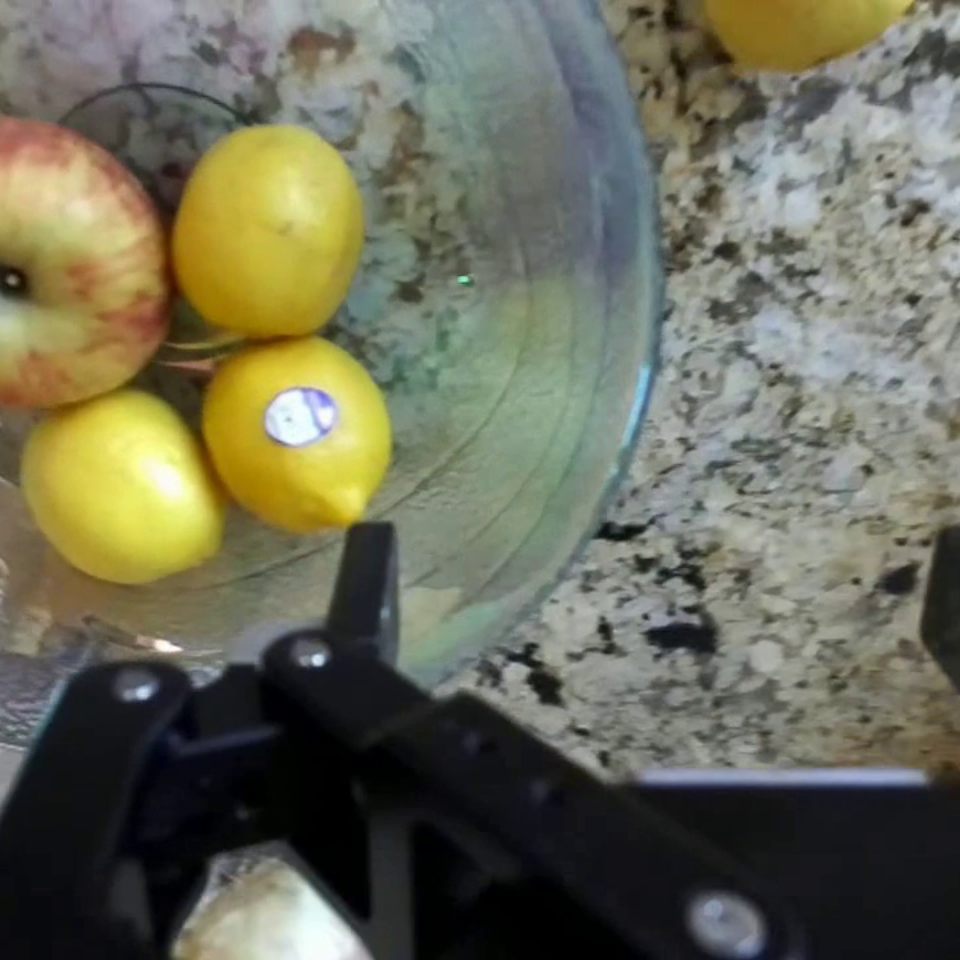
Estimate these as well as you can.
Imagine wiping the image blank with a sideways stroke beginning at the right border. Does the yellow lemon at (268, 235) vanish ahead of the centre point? no
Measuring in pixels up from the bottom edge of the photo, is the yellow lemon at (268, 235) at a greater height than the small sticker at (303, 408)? yes
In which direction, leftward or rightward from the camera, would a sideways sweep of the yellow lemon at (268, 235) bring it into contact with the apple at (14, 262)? leftward
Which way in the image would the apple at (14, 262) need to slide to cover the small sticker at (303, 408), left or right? right
